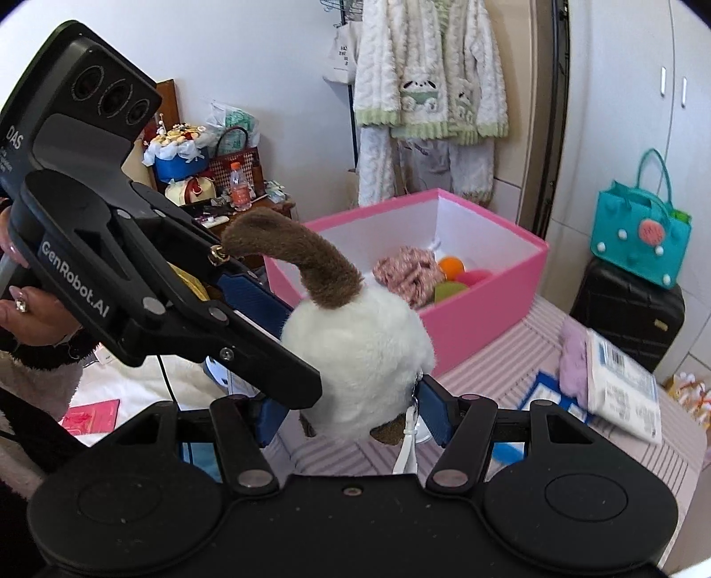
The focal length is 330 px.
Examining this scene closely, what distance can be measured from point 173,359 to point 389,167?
2.813 feet

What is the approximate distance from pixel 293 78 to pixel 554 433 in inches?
61.15

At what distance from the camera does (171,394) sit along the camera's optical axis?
1.944 ft

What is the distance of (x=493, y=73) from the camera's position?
0.835 meters

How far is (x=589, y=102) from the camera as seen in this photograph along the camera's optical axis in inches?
25.93

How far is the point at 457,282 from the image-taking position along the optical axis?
1.364 feet

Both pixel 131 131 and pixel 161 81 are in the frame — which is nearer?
pixel 131 131

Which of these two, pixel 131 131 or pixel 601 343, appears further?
pixel 601 343

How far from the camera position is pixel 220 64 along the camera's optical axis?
0.991 metres

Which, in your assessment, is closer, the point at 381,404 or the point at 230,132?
the point at 381,404

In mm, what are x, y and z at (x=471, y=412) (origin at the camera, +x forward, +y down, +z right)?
(88, 30, 35)

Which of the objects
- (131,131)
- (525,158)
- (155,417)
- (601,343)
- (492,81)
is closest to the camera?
(155,417)

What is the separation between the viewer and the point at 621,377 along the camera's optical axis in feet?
0.860

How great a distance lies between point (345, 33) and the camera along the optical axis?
1.034 metres

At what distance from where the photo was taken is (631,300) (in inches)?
26.02

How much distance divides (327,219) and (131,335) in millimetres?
354

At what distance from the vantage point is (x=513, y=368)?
34.7 cm

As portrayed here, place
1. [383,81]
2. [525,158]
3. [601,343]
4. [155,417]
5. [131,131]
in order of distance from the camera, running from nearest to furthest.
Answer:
[155,417] → [131,131] → [601,343] → [383,81] → [525,158]

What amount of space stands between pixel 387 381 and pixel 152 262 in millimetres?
98

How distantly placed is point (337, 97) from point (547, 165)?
3.420 feet

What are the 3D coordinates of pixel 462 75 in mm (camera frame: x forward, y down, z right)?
(851, -766, 365)

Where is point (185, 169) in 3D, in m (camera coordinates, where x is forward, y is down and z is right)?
(0.993, -0.490, -0.584)

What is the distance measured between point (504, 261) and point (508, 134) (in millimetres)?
966
